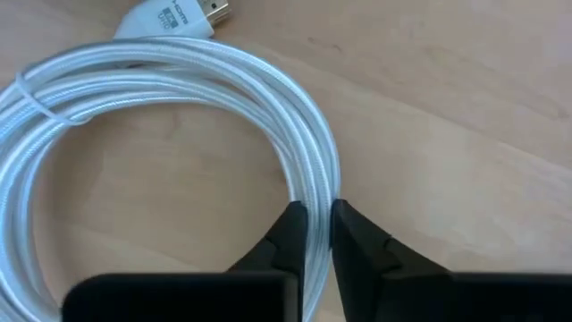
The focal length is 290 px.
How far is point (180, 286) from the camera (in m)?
0.035
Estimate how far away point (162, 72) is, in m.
0.102
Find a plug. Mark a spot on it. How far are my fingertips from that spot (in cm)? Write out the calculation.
Where the fingertips would meet: pixel (315, 212), depth ~ 10.9 cm
Plug: pixel (159, 17), depth ~ 10.0 cm
Ahead = object depth - fingertip depth = 10.0 - 10.9 = -0.9 cm
Right of the fingertips ~ -5.5 cm
Down from the fingertips ~ -6.9 cm
Distance = sqrt(ahead**2 + right**2 + down**2) = sqrt((-0.9)**2 + (-5.5)**2 + (-6.9)**2) = 8.9 cm
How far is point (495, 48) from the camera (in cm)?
11.3
